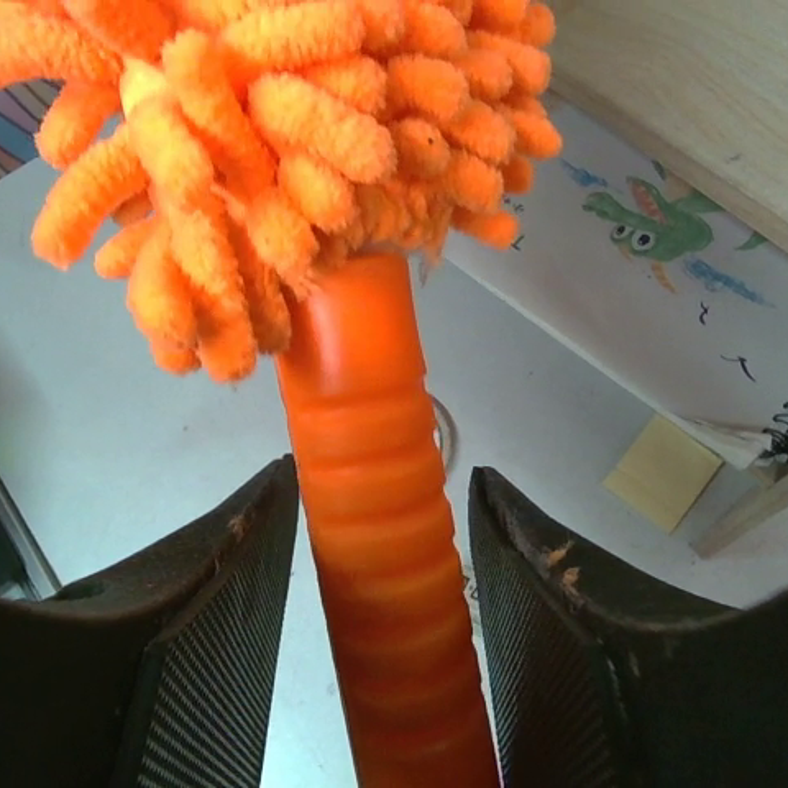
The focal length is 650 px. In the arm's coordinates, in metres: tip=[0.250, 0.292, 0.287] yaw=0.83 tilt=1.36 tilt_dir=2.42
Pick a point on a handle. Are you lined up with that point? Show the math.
Handle: pixel (366, 444)
Spot straight below the gripper: (383, 476)
Offset right in the picture ≈ 0.000 m
Offset up in the picture ≈ -0.006 m, ignoring height (the point only appears above the landing spot because of the viewpoint)
Picture right, in the arm's axes = (cos(yaw), sin(yaw)) = (cos(0.83), sin(0.83)) = (0.675, 0.738)
Picture up, in the arm's axes = (-sin(yaw), cos(yaw)) = (-0.738, 0.675)
Move = offset right × picture right + offset up × picture up = 0.000 × (0.675, 0.738) + (-0.006) × (-0.738, 0.675) = (0.004, -0.004) m
New position = tip + move = (0.250, 0.292) + (0.004, -0.004) = (0.254, 0.288) m
Distance to move = √(0.004² + (-0.004)²) = 0.006 m
Lined up (within 0.02 m)? 0.006 < 0.02, so yes
